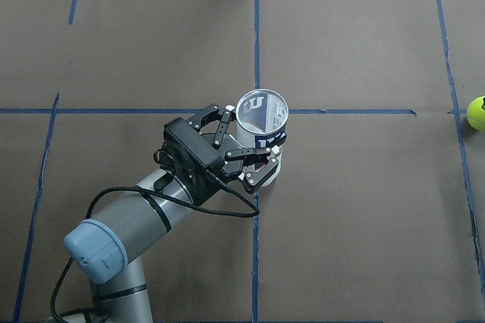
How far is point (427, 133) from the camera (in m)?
0.886
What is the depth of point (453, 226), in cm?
81.9
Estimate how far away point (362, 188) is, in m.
0.845
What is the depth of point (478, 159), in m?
0.862
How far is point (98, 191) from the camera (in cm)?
83.1
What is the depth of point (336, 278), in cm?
78.4
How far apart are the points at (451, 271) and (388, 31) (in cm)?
51.2
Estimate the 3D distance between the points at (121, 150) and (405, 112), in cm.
56.1
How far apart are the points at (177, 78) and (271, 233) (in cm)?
37.3
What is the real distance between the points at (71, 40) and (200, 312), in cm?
62.0
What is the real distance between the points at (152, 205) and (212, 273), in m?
0.273
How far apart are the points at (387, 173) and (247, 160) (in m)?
0.326
